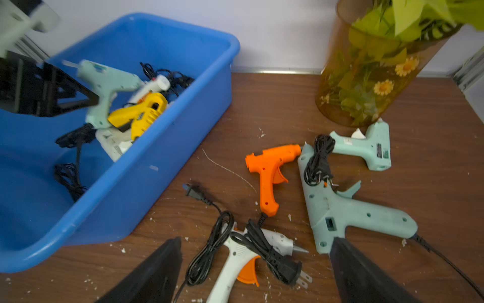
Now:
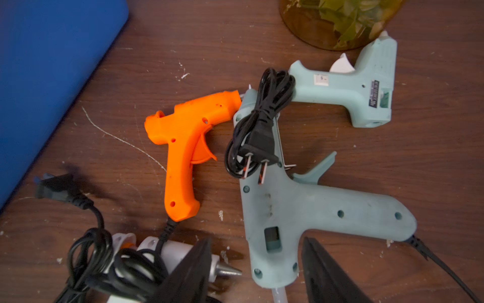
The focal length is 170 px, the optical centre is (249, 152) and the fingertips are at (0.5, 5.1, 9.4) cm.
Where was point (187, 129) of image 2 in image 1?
[271, 163]
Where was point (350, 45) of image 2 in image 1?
[361, 124]
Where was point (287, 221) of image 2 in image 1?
[337, 215]
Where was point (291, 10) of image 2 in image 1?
[324, 105]
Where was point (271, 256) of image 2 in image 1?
[331, 233]
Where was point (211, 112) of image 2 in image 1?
[284, 155]
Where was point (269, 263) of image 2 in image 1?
[330, 237]
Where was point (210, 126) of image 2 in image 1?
[282, 163]
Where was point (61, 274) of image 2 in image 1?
[187, 248]
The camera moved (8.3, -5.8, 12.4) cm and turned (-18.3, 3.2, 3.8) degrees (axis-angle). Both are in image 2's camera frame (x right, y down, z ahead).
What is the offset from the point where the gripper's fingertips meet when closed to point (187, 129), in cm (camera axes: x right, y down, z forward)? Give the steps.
Same point in image 1: (271, 163)
Lens distortion: small
Without the rotation = (271, 163) rotated by (18.3, -3.2, -3.8) degrees = (261, 107)
Disparity in x = 261 - 187 = 74 px
Pixels from centre = 261 - 249 = 12 px
Depth = (focal length * move right - pixels from centre * move ahead) / disparity = (170 * 8.3 - 12 * 12.4) / 74 = (1411 - 148.8) / 74 = 1262.2 / 74 = 17.1 cm
Right of the camera = (x - centre x) * depth / focal length = (187 - 249) * 17.1 / 170 = -6.2 cm
Down from the camera = (y - centre y) * depth / focal length = (129 - 152) * 17.1 / 170 = -2.3 cm
Offset = (right, down, depth) - fingertips = (-6.2, -2.3, 17.1) - (0.5, 5.1, 9.4) = (-6.7, -7.4, 7.7) cm
Between the fingers? no
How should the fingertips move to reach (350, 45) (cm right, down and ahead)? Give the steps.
Same point in image 1: (361, 124)
Lens distortion: small, but non-square pixels can throw off triangulation
Estimated depth ≈ 20.7 cm
Right of the camera ≈ 12.2 cm
Down from the camera ≈ -12.1 cm
Offset = (right, down, depth) - fingertips = (12.2, -12.1, 20.7) - (0.5, 5.1, 9.4) = (11.7, -17.2, 11.3) cm
Between the fingers? no
